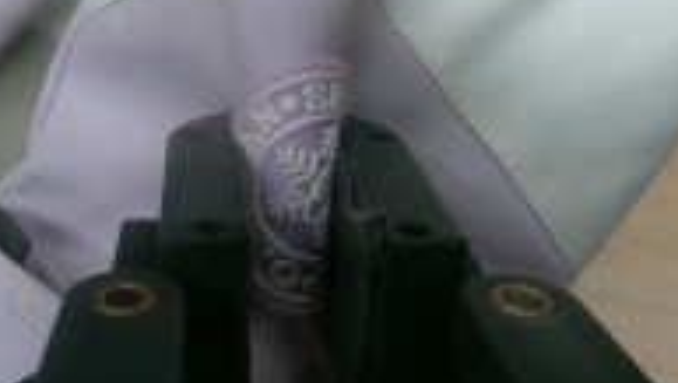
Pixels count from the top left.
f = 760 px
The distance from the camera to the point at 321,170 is 81 mm.
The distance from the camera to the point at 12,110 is 243 mm.
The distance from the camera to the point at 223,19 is 84 mm.
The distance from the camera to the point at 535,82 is 96 mm.
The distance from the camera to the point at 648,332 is 244 mm.
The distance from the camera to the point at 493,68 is 94 mm.
